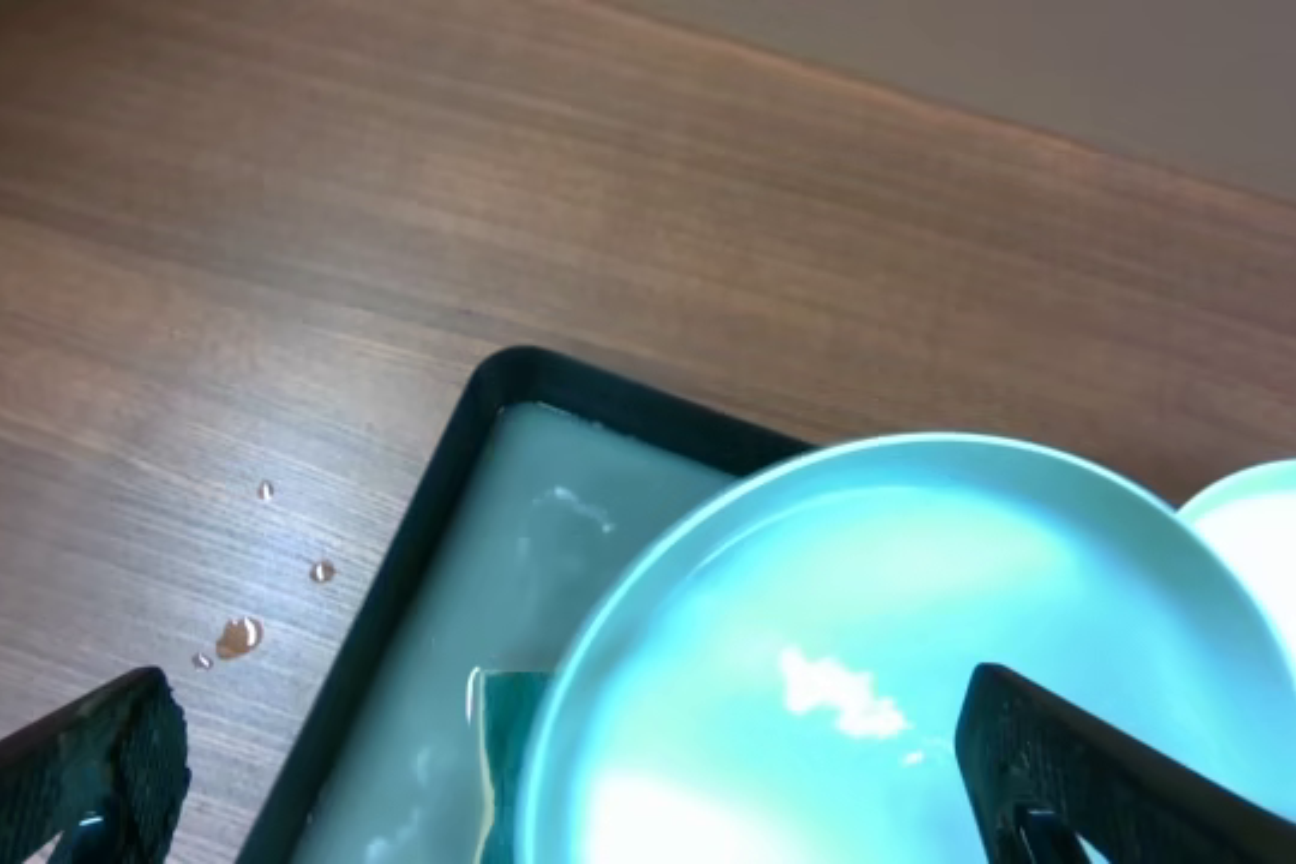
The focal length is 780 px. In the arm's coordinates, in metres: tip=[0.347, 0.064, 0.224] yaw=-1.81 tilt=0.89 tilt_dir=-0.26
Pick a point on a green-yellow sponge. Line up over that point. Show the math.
Green-yellow sponge: pixel (502, 750)
Spot straight below the gripper: (547, 768)
Gap right in the picture ≈ -0.018 m
Gap up in the picture ≈ 0.006 m
Picture right, in the arm's axes = (cos(yaw), sin(yaw)) = (cos(-1.81), sin(-1.81)) = (-0.237, -0.972)
Picture up, in the arm's axes = (-sin(yaw), cos(yaw)) = (0.972, -0.237)
Move = gap right * picture right + gap up * picture up = -0.018 * (-0.237, -0.972) + 0.006 * (0.972, -0.237) = (0.010, 0.016) m
Target = tip + move = (0.347, 0.064) + (0.010, 0.016) = (0.357, 0.080) m
Distance to move = sqrt(0.010^2 + 0.016^2) = 0.019 m
Lined up to begin with (within 0.02 m)? 0.019 < 0.02, so yes
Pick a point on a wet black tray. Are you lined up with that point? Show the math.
Wet black tray: pixel (433, 514)
Spot straight below the gripper: (547, 768)
Gap right in the picture ≈ -0.052 m
Gap up in the picture ≈ 0.098 m
Picture right, in the arm's axes = (cos(yaw), sin(yaw)) = (cos(-1.81), sin(-1.81)) = (-0.237, -0.972)
Picture up, in the arm's axes = (-sin(yaw), cos(yaw)) = (0.972, -0.237)
Move = gap right * picture right + gap up * picture up = -0.052 * (-0.237, -0.972) + 0.098 * (0.972, -0.237) = (0.108, 0.027) m
Target = tip + move = (0.347, 0.064) + (0.108, 0.027) = (0.455, 0.091) m
Distance to move = sqrt(0.108^2 + 0.027^2) = 0.111 m
Lined up (within 0.02 m)? 0.111 >= 0.02, so no
